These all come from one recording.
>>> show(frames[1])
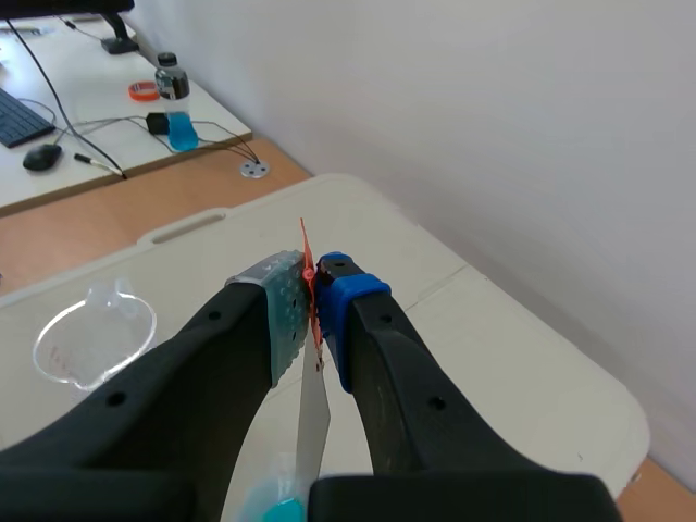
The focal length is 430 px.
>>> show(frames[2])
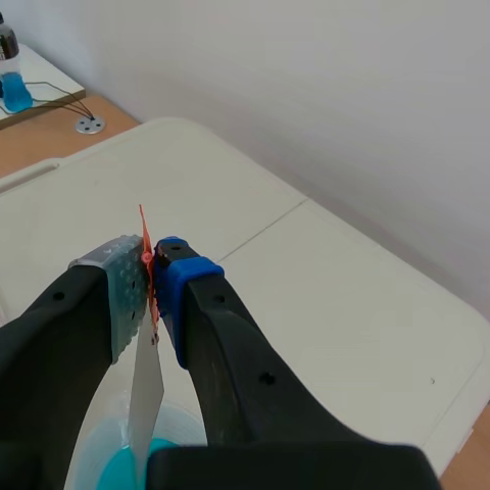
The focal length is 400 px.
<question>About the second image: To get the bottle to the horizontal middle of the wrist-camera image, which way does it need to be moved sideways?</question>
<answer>Right</answer>
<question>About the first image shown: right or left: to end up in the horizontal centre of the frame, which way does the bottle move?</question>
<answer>Right</answer>
